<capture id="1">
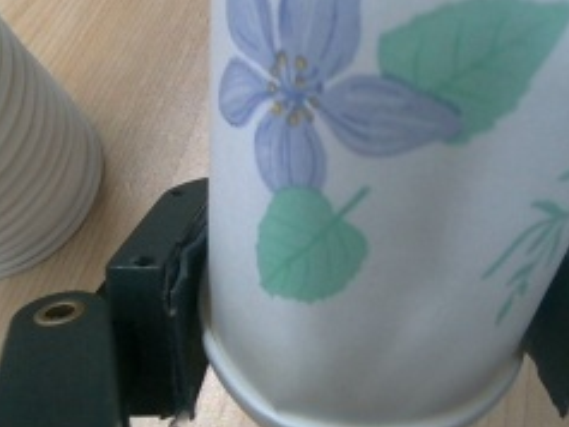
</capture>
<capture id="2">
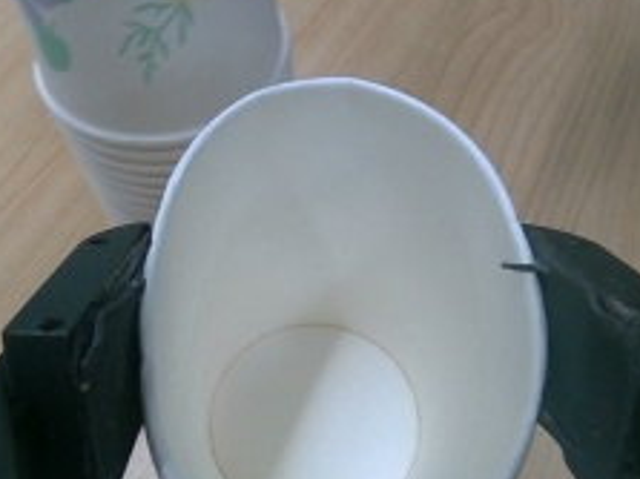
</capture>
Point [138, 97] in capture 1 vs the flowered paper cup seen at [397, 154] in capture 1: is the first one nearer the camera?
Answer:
no
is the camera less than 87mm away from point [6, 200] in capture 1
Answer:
no
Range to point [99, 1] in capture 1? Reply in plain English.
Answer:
The picture puts point [99, 1] in capture 1 at a depth of 216mm.
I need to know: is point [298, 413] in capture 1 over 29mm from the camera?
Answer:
yes
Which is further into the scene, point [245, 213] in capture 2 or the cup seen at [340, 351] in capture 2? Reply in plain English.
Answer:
For point [245, 213] in capture 2 versus the cup seen at [340, 351] in capture 2, the deeper object is the cup seen at [340, 351] in capture 2.
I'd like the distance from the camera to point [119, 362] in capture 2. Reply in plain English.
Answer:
Judging by eye, point [119, 362] in capture 2 is 83mm from the camera.
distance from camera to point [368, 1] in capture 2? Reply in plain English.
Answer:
Looking through the camera, point [368, 1] in capture 2 is about 336mm away.
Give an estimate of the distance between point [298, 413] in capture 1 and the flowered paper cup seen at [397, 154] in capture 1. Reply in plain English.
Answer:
The vector from point [298, 413] in capture 1 to the flowered paper cup seen at [397, 154] in capture 1 has a length of 35mm.
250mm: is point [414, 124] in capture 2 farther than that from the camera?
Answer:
no
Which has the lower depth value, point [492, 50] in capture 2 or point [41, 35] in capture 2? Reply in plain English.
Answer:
Of point [41, 35] in capture 2 and point [492, 50] in capture 2, the one nearer the lens is point [41, 35] in capture 2.
